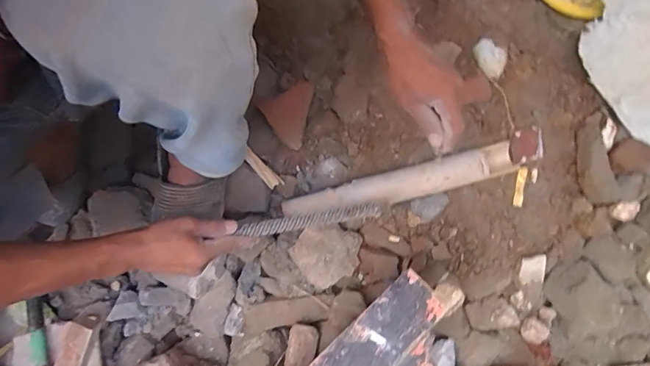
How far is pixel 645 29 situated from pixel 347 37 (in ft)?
1.34

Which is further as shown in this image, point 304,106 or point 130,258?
point 304,106

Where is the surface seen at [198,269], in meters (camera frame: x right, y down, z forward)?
(-0.152, 0.104, 0.496)

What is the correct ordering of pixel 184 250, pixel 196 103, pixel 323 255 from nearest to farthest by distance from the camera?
pixel 196 103 < pixel 184 250 < pixel 323 255

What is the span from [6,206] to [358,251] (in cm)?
47.8

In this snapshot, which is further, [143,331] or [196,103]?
[143,331]

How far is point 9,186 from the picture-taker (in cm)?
51.4

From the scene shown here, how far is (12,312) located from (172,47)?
0.68 metres

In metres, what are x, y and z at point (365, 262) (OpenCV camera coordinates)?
(0.062, 0.121, 0.632)

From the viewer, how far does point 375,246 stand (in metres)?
0.63

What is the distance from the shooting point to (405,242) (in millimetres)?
648

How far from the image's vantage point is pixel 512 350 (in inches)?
25.06

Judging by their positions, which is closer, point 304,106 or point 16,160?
point 16,160

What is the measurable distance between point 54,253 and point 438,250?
0.50 metres

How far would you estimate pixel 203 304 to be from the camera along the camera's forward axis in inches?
25.36

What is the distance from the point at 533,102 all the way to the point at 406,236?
0.28 meters

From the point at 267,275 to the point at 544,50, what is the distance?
0.56m

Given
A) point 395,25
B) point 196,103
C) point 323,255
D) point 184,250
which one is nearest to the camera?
point 196,103

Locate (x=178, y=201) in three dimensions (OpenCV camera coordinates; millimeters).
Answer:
(-203, 25, 573)

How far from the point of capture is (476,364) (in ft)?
2.04

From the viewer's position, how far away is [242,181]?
25.20 inches

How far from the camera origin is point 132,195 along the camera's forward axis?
0.66 m

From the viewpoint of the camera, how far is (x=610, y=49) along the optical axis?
59.9 centimetres
